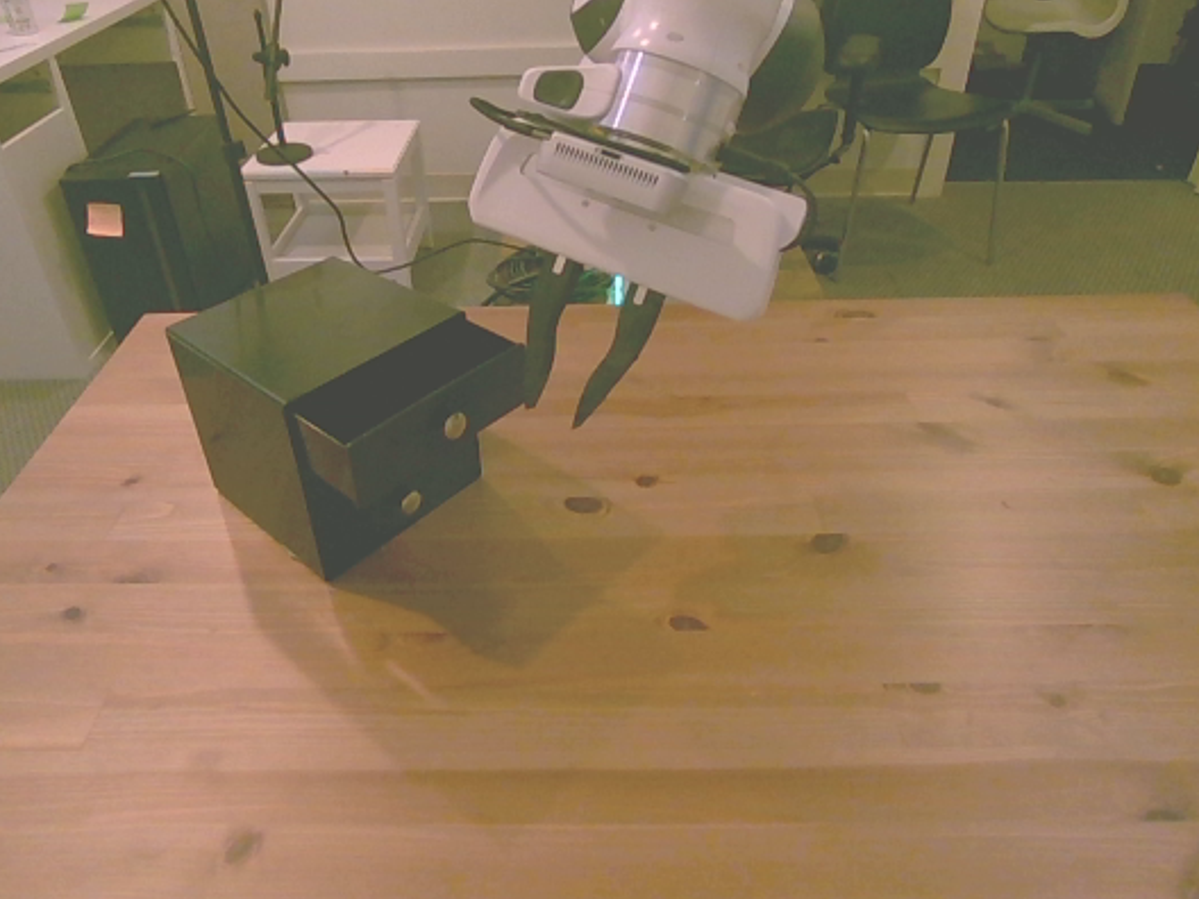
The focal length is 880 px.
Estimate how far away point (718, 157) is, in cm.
52.3
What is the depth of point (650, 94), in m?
0.500
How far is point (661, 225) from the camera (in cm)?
52.6
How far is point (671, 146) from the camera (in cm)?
50.3
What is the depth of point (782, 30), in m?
0.591
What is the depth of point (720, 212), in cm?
51.6
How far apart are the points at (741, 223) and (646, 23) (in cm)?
12.7
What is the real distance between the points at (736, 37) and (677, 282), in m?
0.142
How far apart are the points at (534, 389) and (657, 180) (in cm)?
15.6
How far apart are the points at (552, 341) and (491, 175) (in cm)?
11.3
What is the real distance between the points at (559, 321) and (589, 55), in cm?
18.8
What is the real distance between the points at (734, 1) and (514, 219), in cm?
18.0
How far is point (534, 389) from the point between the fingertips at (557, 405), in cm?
1.9
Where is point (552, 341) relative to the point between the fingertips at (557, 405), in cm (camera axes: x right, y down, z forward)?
-0.3, -4.1, 0.3
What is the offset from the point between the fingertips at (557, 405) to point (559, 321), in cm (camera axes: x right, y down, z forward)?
0.1, -5.5, 0.0
